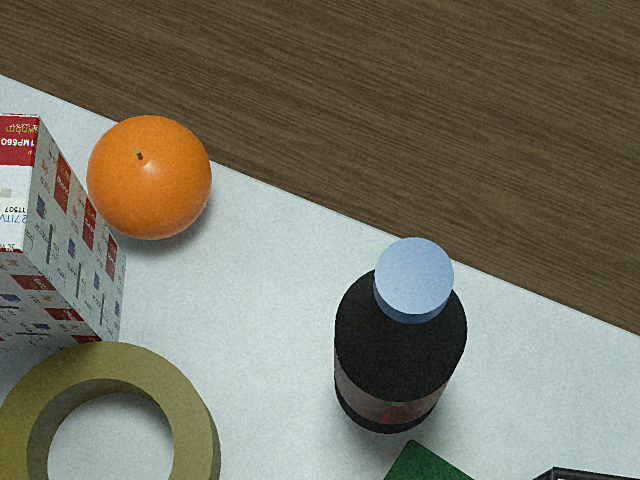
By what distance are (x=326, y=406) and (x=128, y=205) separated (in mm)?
156

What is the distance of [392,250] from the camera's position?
1.501ft

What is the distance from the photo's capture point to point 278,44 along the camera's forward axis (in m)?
1.738

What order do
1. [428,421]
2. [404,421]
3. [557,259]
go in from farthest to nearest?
[557,259], [428,421], [404,421]

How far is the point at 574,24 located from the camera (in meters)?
1.742

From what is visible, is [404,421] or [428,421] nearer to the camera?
[404,421]

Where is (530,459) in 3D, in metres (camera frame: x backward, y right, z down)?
(-0.663, 0.116, 0.121)

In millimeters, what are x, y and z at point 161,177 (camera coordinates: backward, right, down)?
(-646, -85, -33)

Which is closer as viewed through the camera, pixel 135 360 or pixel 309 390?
pixel 135 360

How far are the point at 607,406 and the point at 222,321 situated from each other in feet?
0.725

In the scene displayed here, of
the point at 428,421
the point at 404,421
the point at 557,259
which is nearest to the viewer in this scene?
the point at 404,421

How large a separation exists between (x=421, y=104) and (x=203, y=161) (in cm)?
107.5

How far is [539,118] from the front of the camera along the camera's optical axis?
66.98 inches

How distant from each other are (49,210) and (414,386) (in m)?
0.176

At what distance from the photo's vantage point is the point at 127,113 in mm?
1710

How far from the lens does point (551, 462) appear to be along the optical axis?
2.174 ft

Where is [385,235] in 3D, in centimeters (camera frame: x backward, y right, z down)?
(-70.0, 3.8, -0.3)

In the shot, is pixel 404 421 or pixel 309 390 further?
pixel 309 390

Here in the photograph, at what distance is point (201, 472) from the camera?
2.013ft

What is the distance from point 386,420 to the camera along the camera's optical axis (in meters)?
0.617

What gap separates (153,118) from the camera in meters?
0.665

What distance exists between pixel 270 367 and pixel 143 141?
14.5 cm
